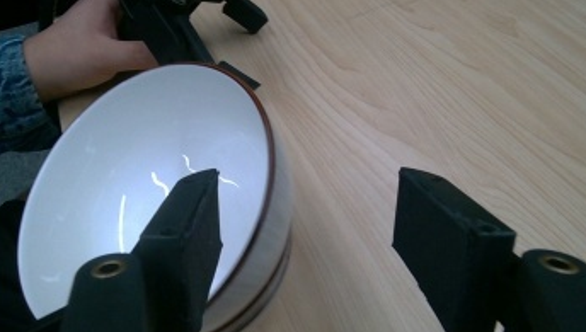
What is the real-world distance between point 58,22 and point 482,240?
1.091 feet

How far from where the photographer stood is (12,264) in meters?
0.311

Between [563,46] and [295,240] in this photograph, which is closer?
[295,240]

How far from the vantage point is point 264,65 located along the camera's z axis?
0.343 metres

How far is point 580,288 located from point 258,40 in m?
0.343

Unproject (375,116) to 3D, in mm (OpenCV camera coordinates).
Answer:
(67, -40, 307)

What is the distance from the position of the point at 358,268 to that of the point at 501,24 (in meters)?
0.285

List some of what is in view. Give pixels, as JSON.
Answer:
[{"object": "bowl", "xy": [147, 196]}]

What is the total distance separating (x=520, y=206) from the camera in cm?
26.2

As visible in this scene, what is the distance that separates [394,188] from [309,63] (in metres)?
0.144

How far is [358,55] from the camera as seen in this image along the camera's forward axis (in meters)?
0.347

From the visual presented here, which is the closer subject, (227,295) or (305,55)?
(227,295)

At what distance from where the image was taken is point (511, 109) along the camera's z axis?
30.7 centimetres

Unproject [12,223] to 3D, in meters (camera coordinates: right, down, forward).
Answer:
(-0.262, 0.054, 0.331)

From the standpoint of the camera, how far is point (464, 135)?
295 mm

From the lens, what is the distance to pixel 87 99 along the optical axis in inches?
12.59

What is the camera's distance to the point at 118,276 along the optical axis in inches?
2.48

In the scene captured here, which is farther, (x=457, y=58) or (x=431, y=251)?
(x=457, y=58)
